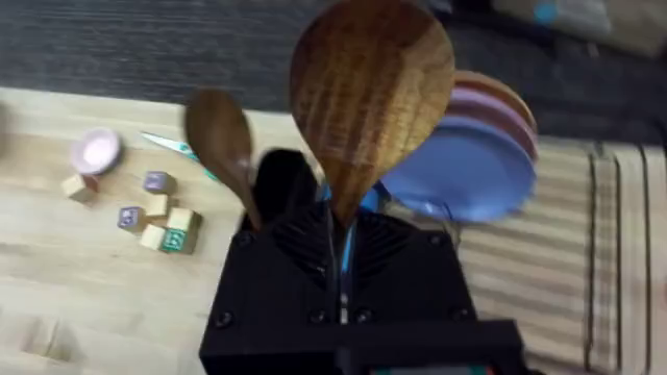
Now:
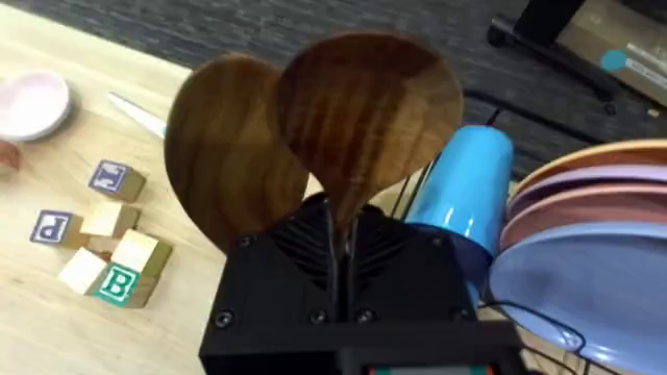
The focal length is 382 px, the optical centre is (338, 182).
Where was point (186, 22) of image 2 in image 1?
[176, 72]
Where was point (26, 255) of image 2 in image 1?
[117, 240]
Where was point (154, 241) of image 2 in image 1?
[191, 211]
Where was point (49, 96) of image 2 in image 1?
[105, 143]
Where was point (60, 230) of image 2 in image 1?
[134, 217]
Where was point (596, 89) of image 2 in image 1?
[538, 40]
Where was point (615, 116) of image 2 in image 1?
[558, 60]
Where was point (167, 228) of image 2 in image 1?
[197, 206]
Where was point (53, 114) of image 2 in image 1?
[109, 153]
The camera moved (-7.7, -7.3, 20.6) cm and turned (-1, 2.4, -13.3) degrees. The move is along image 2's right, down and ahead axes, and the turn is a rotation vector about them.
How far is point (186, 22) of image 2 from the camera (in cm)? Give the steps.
Match in image 1: (176, 72)
Lens distortion: small
With the camera's turn undone = (176, 72) rotated by (1, -2.4, 13.3) degrees = (187, 26)
Shift in y = 26 - 22 = 4 px, too small to triangulate
Depth: about 158.1 cm
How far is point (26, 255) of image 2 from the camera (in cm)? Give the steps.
Match in image 1: (117, 240)
Lens distortion: small
With the camera's turn undone = (117, 240) rotated by (1, -2.4, 13.3) degrees = (89, 179)
Shift in y = 179 - 255 = -76 px
Pixels from centre = 179 - 182 = -3 px
Depth = (focal length * move down - pixels from centre * move ahead) / shift = (382 * (-7.3) - (-3) * 20.6) / (-76) = (-2788.6 - (-61.8)) / (-76) = -2726.8 / (-76) = 35.9 cm
